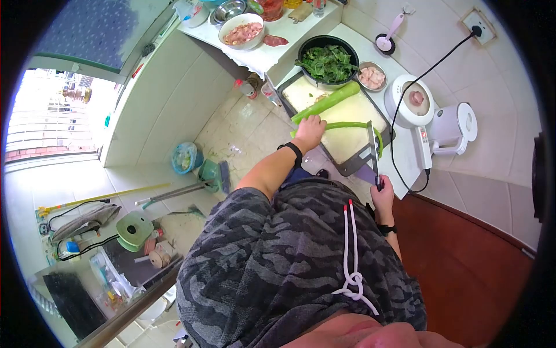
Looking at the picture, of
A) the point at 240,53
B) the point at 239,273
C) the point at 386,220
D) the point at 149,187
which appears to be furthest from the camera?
the point at 149,187

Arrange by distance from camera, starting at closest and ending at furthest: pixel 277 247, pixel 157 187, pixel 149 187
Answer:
pixel 277 247
pixel 149 187
pixel 157 187

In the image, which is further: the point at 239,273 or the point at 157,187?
the point at 157,187

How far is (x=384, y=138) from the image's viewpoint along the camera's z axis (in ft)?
1.843

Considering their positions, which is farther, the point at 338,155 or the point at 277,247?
the point at 338,155

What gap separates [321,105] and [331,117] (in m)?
0.057

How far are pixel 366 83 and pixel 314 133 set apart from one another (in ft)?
1.040

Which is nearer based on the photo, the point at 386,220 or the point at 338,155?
the point at 386,220

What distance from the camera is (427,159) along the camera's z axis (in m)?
0.464

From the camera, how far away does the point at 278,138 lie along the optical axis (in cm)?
139.6

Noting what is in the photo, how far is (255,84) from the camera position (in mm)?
1304

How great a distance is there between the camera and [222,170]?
1.371 meters

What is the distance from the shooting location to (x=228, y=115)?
139.7 cm

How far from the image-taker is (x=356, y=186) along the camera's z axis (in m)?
1.247

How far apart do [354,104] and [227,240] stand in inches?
24.33

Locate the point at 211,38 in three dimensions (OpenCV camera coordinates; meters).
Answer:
(-0.254, -0.551, 0.515)

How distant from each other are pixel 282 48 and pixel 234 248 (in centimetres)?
57.6

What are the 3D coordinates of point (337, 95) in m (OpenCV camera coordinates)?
(0.221, -0.288, 0.553)

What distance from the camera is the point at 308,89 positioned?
603mm

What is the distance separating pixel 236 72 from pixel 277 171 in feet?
3.825

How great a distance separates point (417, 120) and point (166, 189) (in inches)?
56.29

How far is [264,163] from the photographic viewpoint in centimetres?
39.5

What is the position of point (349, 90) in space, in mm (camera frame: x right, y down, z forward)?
(264, -310, 540)
